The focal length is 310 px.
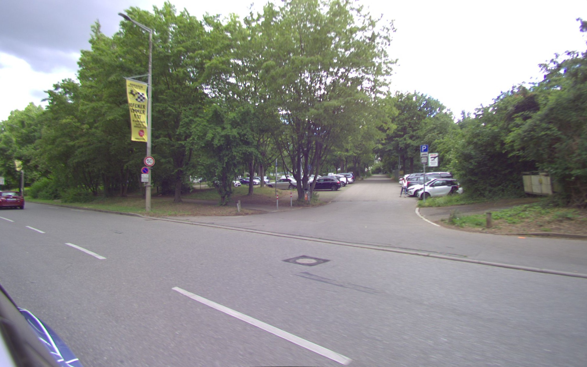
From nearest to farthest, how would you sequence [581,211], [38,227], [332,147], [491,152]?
[581,211] < [38,227] < [491,152] < [332,147]

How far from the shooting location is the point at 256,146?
20324 millimetres

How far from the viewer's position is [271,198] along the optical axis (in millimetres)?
27462

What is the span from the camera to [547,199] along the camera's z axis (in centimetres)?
1349

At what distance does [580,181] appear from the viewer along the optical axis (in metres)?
10.2

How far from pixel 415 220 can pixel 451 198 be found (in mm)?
6139

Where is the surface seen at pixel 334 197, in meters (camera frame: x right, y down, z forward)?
(3.93, 1.29, 26.50)

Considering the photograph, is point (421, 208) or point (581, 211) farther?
point (421, 208)

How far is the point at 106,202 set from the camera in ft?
98.4

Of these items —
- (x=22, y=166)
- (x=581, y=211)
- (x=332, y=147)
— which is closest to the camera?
(x=581, y=211)

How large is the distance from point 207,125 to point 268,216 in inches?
296

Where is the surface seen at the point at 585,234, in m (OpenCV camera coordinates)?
(7.85, 1.33, 8.07)

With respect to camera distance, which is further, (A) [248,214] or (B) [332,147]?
(B) [332,147]

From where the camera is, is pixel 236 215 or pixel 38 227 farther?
pixel 236 215

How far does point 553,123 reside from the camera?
10.6m

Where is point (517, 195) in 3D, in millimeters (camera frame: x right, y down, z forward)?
(11760, 659, 15674)

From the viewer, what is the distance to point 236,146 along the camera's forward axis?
1819cm

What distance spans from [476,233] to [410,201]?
1254 centimetres

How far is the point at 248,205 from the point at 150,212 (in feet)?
23.3

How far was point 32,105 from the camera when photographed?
186 feet

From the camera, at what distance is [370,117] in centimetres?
2082

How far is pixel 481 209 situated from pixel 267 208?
1178cm

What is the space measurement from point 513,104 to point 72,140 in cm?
3154
